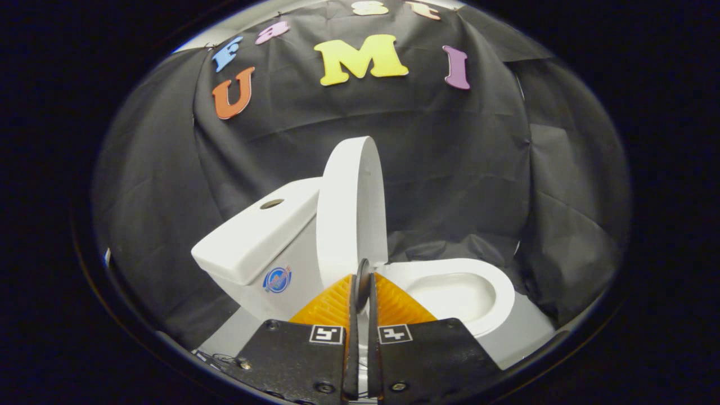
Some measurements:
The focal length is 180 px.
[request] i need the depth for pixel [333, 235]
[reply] Approximately 14.0 cm
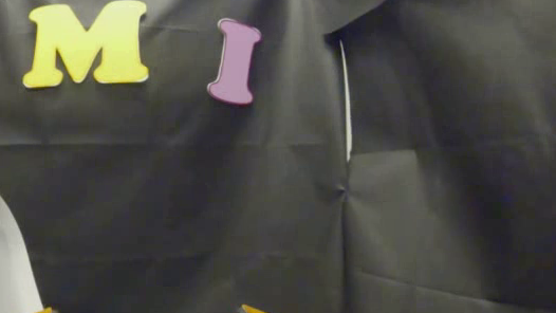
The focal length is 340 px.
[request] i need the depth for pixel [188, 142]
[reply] Approximately 103.9 cm
